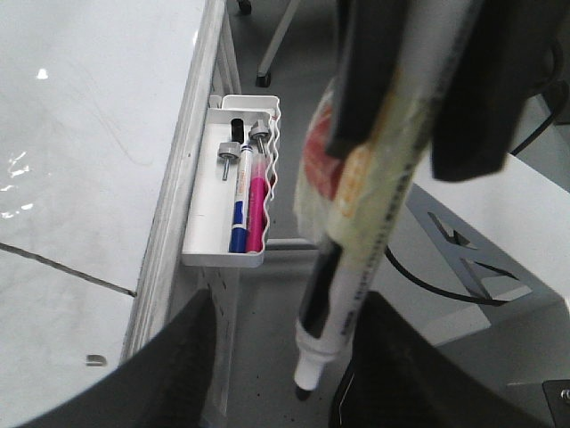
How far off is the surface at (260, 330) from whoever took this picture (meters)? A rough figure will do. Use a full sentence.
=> From where the picture was taken, the surface at (260, 330) is about 1.13 meters away.
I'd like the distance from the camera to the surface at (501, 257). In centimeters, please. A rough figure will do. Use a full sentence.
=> Relative to the camera, the surface at (501, 257) sits at a depth of 44 centimeters.
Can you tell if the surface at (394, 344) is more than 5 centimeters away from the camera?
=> Yes
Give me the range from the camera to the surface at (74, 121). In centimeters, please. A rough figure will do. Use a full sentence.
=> The distance from the camera to the surface at (74, 121) is 25 centimeters.
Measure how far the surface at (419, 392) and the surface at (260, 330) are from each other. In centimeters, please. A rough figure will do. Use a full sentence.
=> A straight line from the surface at (419, 392) to the surface at (260, 330) would be 111 centimeters long.
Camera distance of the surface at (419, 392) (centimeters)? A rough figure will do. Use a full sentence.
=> The distance from the camera to the surface at (419, 392) is 7 centimeters.
